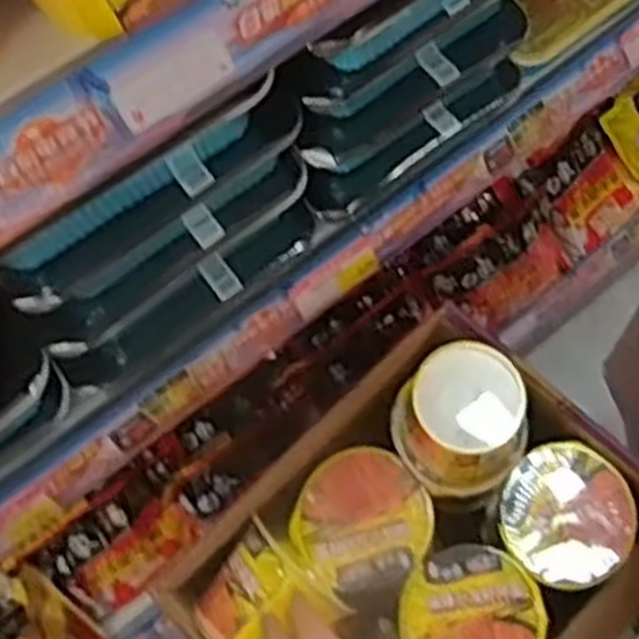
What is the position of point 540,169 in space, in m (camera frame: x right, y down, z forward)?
(0.236, -0.160, 0.977)

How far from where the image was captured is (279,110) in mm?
521

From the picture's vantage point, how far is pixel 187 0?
38.9 cm

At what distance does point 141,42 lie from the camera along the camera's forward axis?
39.2cm

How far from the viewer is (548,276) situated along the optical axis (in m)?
1.031

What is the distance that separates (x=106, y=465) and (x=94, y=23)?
36.8cm

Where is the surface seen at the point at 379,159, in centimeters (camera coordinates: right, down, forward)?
(4.3, -11.4, 65.2)

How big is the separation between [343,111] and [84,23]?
0.696 feet

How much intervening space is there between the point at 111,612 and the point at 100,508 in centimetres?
12.3

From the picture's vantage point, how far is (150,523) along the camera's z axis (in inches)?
36.91

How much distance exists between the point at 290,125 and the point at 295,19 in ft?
0.355

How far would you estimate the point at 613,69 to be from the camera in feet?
2.379

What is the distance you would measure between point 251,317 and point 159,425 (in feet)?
0.317

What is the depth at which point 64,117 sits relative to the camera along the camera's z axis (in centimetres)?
39.3

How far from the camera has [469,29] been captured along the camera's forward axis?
0.588 meters

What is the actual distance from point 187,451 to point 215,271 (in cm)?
34.3

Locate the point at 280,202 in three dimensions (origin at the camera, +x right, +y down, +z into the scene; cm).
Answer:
(-2.3, -7.4, 58.3)

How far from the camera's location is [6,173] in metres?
0.397
